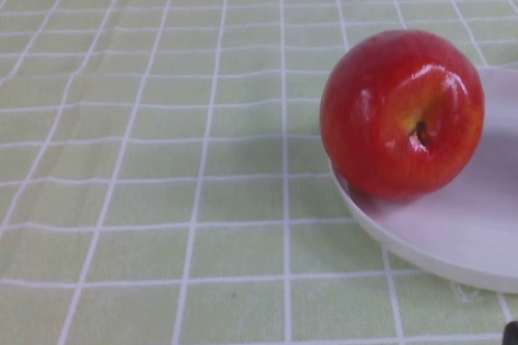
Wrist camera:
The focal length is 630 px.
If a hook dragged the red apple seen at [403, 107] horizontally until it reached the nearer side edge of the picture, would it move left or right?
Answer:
right
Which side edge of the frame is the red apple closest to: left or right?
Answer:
right
